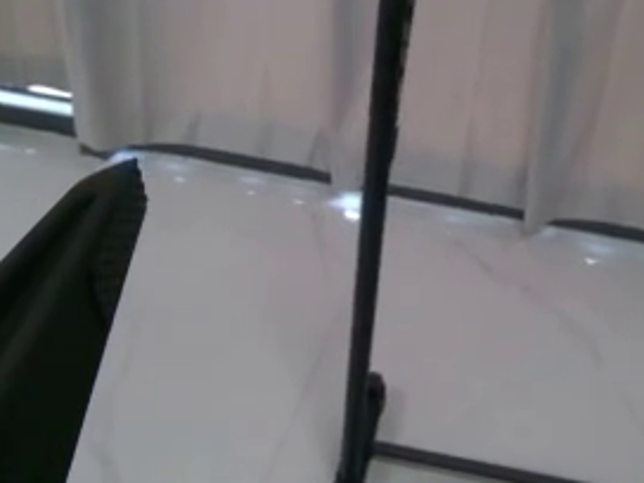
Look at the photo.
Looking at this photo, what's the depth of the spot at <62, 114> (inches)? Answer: 65.8 inches
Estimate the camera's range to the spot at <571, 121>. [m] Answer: 1.448 meters
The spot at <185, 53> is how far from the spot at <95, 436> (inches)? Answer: 33.5 inches
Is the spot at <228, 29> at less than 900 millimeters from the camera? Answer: no
